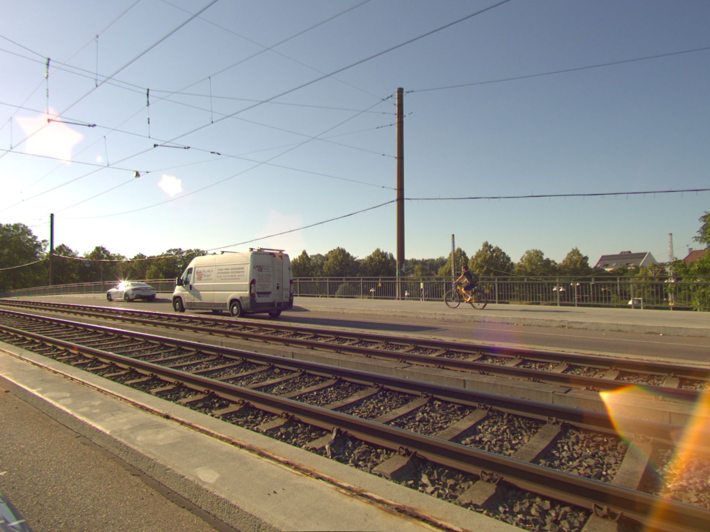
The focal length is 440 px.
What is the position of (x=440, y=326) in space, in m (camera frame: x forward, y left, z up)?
(13.74, -2.60, -1.82)

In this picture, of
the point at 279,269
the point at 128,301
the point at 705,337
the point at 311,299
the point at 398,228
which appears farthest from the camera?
the point at 128,301

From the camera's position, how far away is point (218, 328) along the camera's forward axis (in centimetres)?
1194

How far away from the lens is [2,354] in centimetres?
728

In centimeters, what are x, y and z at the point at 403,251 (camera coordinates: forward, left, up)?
(2441, -264, 80)

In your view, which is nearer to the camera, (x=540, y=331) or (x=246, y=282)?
(x=540, y=331)

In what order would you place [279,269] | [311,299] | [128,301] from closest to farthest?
1. [279,269]
2. [311,299]
3. [128,301]

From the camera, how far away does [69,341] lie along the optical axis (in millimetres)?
9652

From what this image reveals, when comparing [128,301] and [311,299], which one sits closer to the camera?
[311,299]

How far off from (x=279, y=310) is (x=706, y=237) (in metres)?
20.4

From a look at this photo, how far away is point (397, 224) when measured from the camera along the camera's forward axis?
2426 cm

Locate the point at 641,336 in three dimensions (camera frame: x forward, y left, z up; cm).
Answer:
(1189, -740, -177)

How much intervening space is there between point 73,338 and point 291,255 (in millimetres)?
7218

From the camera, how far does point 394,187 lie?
24309 millimetres

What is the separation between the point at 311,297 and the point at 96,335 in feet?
24.1

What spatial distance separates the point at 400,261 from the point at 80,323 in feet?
51.5

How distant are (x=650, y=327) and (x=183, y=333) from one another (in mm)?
12689

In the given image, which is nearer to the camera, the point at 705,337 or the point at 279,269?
the point at 705,337

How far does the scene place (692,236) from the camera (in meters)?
21.9

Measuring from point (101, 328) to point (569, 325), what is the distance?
44.4 ft

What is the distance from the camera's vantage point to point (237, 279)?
1585 cm

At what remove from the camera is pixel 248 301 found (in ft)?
50.5

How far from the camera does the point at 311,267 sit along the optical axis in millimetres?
16126
